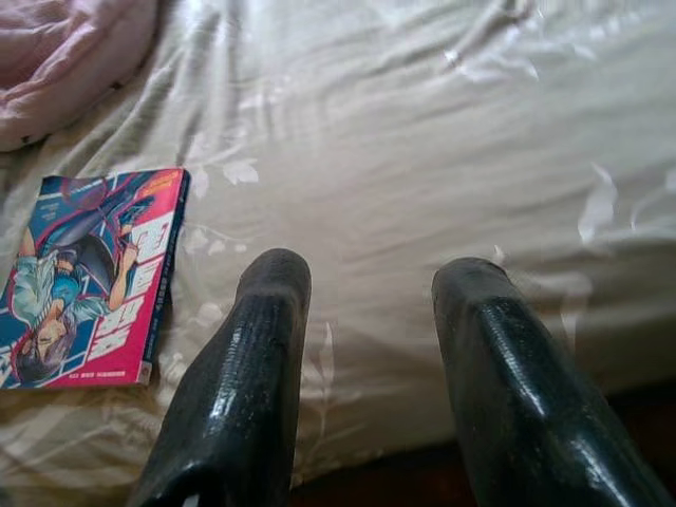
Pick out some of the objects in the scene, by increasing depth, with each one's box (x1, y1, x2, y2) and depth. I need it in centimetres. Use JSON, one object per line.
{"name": "manga book", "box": [0, 168, 189, 389], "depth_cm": 37.3}
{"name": "pink blanket", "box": [0, 0, 156, 151], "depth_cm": 48.0}

